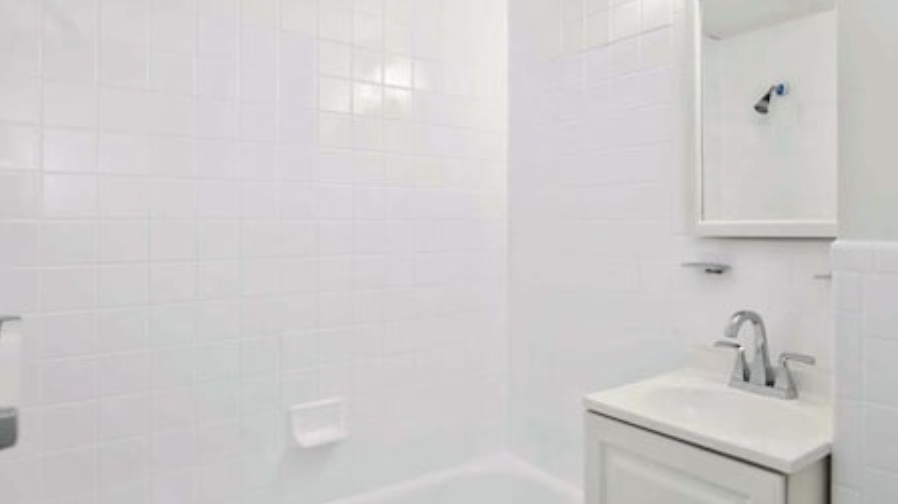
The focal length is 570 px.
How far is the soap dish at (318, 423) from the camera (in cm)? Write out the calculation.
Edges: (288, 423), (347, 423)
Real size ~ 19.9 cm
Apparent size = 347 - 288 = 59 px
Depth = focal length * real size / apparent size = 570 * 19.9 / 59 = 192.3 cm
